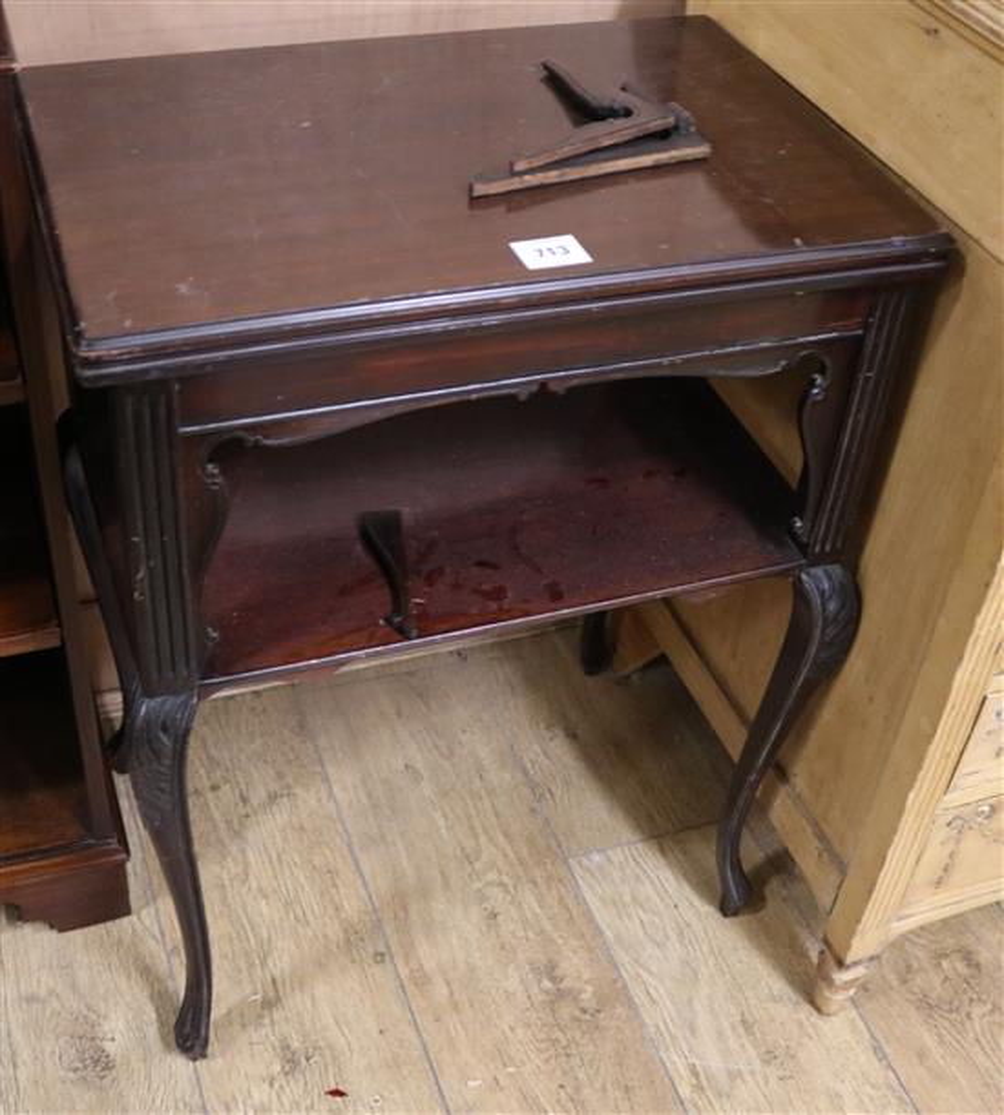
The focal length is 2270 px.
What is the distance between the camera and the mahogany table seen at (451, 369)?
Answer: about 147.2 cm
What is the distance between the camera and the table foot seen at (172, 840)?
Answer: about 165.8 cm
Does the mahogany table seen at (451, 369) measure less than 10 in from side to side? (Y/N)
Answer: N
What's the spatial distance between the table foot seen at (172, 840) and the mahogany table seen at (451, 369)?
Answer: about 43.2 cm
